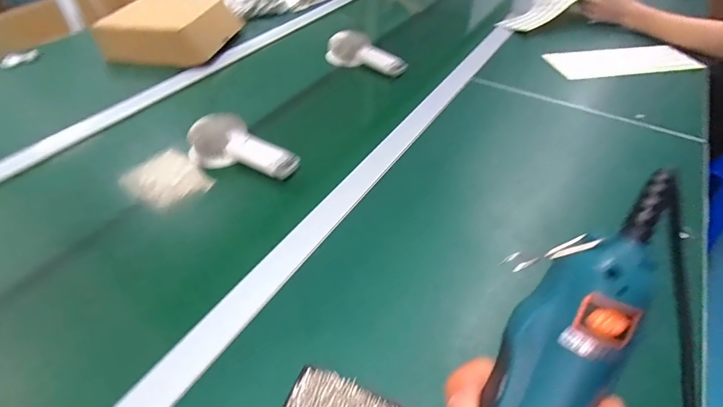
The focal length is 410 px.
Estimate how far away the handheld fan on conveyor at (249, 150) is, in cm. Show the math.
Opposite edges: (187, 140), (300, 158)
True size ≈ 17.1 cm
Size in pixels = √((300 - 187)² + (158 - 140)²) = 114 px
Distance = focal length × true size / size in pixels = 410 × 17.1 / 114 = 61.5 cm
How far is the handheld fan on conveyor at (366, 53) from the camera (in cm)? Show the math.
Opposite edges: (327, 49), (407, 64)
True size ≈ 16.9 cm
Size in pixels = √((407 - 327)² + (64 - 49)²) = 81 px
Distance = focal length × true size / size in pixels = 410 × 16.9 / 81 = 85.5 cm
